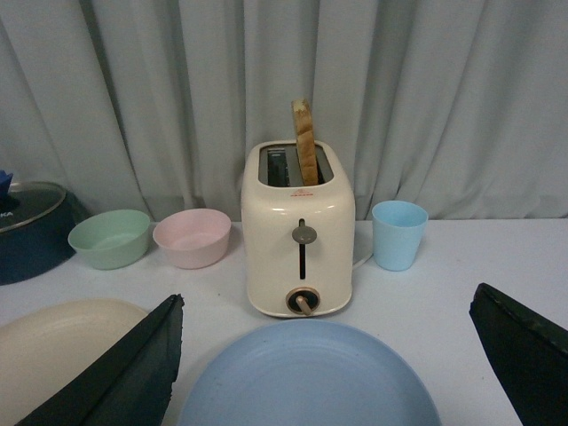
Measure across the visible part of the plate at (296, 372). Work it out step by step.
True span ≈ 19.8 cm
Edges: (203, 372), (414, 372)
Span in pixels = 414 - 203 = 211 px
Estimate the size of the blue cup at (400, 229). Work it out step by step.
True span ≈ 9.8 cm
Edges: (400, 201), (400, 270)
Span in pixels = 270 - 201 = 69 px
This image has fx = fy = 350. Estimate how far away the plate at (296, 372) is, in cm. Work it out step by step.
Distance = focal length * true span / span in pixels = 350 * 19.8 / 211 = 32.8 cm
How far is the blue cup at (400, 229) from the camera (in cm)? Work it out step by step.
Distance = focal length * true span / span in pixels = 350 * 9.8 / 69 = 49.7 cm
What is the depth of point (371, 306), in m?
0.44
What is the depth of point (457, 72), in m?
0.45
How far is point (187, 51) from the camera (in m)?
0.44
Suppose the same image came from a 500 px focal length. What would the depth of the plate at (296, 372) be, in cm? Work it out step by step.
Distance = focal length * true span / span in pixels = 500 * 19.8 / 211 = 46.9 cm
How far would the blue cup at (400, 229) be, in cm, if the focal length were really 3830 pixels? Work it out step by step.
Distance = focal length * true span / span in pixels = 3830 * 9.8 / 69 = 544.0 cm
